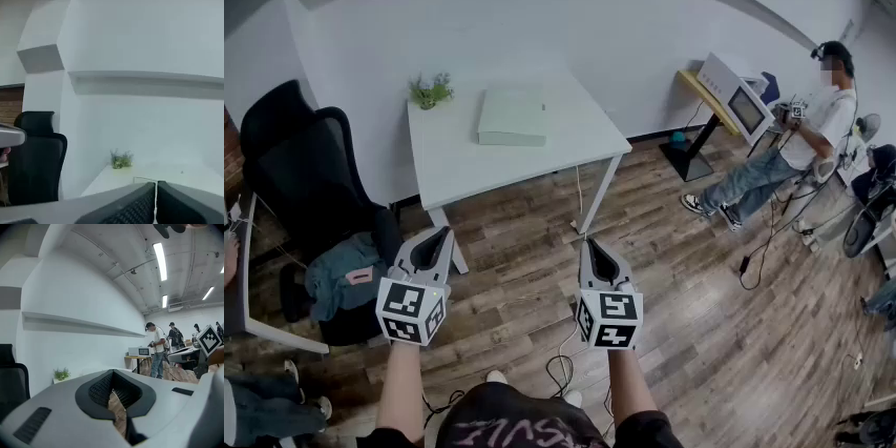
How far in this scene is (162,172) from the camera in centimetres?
80.6

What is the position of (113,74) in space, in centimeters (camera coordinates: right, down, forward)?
(0.7, -30.3, 110.5)

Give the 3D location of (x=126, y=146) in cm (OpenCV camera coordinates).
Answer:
(10.7, 28.2, 108.4)

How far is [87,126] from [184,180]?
2.816 feet

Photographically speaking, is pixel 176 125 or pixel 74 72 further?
pixel 74 72

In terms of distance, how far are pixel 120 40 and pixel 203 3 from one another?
0.92 m

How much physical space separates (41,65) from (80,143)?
0.73 metres

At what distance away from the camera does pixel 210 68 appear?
0.82 m

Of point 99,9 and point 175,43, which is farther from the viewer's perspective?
point 99,9

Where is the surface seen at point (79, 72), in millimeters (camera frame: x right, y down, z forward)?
(-273, -312, 1120)

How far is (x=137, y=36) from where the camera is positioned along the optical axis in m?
0.99

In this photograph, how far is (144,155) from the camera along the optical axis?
104.1 cm

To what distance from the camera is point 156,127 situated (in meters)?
1.04

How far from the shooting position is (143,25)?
0.99 meters

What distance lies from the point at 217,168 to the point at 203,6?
1572 millimetres

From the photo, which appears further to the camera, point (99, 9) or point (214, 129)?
point (99, 9)

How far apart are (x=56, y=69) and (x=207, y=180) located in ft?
4.36

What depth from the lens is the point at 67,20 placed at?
3.342ft

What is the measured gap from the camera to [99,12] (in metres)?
1.09

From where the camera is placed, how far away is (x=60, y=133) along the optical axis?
1.04 meters

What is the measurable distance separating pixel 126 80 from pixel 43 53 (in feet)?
2.29
